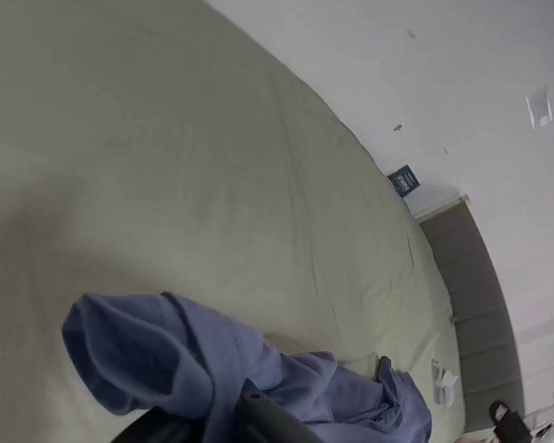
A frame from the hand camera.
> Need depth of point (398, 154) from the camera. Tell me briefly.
The photo places point (398, 154) at a depth of 132.3 centimetres.
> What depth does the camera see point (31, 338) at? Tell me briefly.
The depth of point (31, 338) is 12.2 centimetres.
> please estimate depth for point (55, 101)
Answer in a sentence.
Relative to the camera, point (55, 101) sits at a depth of 21.0 centimetres.
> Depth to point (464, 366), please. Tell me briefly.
The photo places point (464, 366) at a depth of 94.6 centimetres.
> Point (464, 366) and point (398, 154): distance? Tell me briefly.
The distance separating point (464, 366) and point (398, 154) is roughly 100.0 centimetres.
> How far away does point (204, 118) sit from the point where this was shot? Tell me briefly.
The distance between the lens and point (204, 118) is 37.9 centimetres.
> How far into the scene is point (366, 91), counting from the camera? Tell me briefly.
The z-distance from the camera to point (366, 91) is 109.7 centimetres.
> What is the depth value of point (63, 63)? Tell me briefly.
Point (63, 63) appears at a camera distance of 23.4 centimetres.
